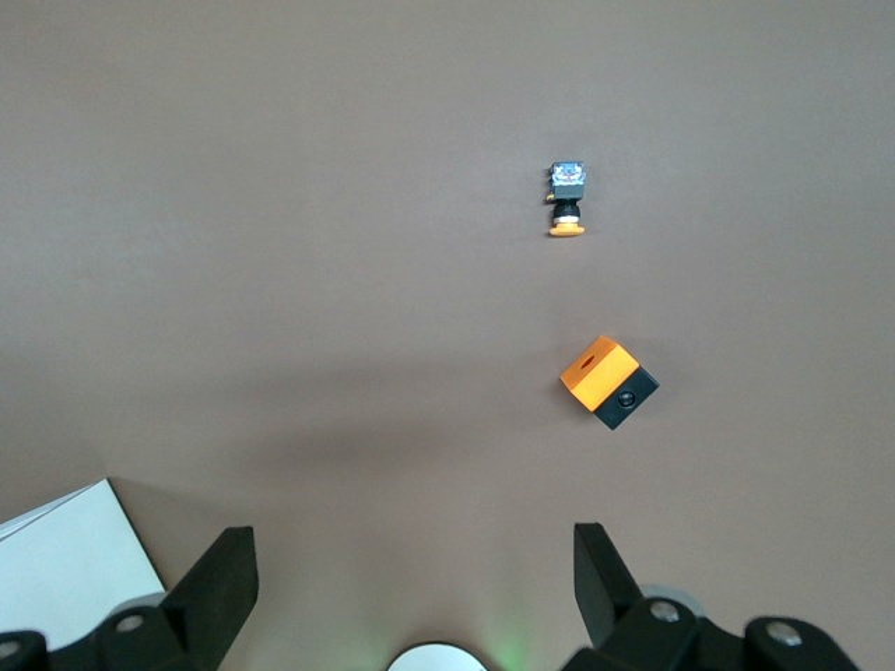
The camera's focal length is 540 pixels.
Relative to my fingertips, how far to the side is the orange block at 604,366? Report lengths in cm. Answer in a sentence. To be in line with the orange block at 604,366, the fingertips should slide 17.6 cm to the right.
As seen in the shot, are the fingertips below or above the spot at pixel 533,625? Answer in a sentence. The fingertips appear above the spot at pixel 533,625 in the shot.
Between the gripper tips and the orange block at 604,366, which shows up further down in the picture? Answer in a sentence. In the picture, the gripper tips appear further down.
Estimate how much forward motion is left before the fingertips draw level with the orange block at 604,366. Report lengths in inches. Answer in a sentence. Along the gripper's pointing direction, the orange block at 604,366 lies ahead of the fingertips by 15.9 in.
